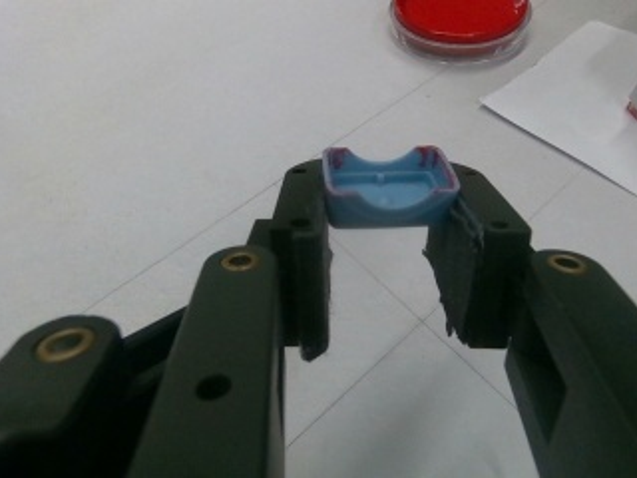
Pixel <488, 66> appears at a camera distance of 22.7 centimetres.
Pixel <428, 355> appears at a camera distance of 14.5 centimetres.
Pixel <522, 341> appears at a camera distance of 7.9 centimetres.
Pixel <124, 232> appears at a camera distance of 19.1 centimetres.
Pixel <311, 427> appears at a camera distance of 13.8 centimetres.
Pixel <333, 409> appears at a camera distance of 14.0 centimetres.
